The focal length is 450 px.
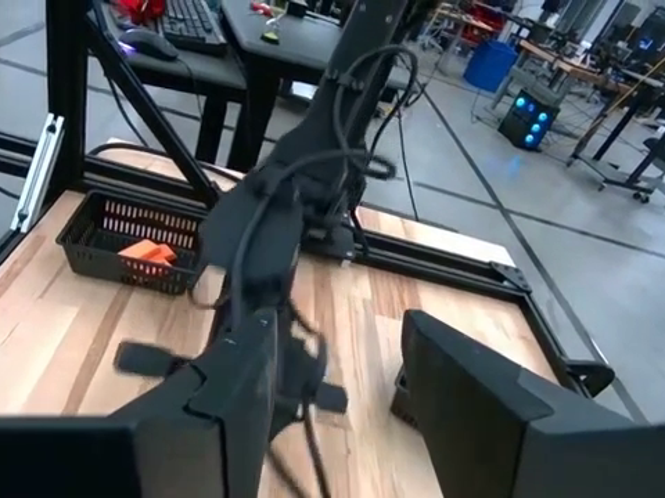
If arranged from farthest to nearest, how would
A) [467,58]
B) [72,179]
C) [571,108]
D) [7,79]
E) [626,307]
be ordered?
[467,58]
[571,108]
[626,307]
[7,79]
[72,179]

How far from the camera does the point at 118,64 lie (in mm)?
513

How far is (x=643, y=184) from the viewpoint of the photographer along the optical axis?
483.2cm

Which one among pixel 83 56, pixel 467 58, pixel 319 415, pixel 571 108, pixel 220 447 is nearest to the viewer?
pixel 220 447

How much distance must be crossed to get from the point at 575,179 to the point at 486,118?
1.205 m

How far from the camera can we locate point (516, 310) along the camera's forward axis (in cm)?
75.3

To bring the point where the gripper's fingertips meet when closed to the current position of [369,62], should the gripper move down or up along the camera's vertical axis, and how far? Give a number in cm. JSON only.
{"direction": "up", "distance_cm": 16.8}

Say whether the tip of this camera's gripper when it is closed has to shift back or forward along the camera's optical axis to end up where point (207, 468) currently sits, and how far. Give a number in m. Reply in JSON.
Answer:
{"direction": "back", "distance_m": 0.056}

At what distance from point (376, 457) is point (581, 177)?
16.681ft

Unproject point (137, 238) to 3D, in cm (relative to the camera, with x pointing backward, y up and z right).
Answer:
(-57.3, 1.3, -25.5)

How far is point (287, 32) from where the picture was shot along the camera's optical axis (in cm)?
111.0

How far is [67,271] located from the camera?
489 millimetres

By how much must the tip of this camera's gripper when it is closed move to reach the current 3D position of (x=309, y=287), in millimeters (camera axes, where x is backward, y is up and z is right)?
(-511, -33, -35)

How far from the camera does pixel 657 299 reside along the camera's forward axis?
10.404ft

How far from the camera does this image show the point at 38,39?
2.976 meters

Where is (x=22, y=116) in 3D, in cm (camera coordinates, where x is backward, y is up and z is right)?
(-220.1, 68.1, -159.2)

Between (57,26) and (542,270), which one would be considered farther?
(542,270)

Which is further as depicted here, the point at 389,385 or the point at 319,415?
the point at 389,385

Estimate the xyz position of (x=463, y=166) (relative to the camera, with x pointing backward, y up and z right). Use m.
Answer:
(-3.940, 0.700, 1.105)

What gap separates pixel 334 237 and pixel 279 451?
1.128ft

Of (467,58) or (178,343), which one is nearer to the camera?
(178,343)

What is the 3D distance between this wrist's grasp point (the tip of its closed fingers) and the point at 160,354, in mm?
232

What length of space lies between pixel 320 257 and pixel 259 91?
52.2cm

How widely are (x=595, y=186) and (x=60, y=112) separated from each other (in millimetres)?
5158

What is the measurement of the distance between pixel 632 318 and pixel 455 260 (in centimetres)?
265.2

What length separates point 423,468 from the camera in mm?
460

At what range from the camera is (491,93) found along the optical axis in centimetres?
610.6
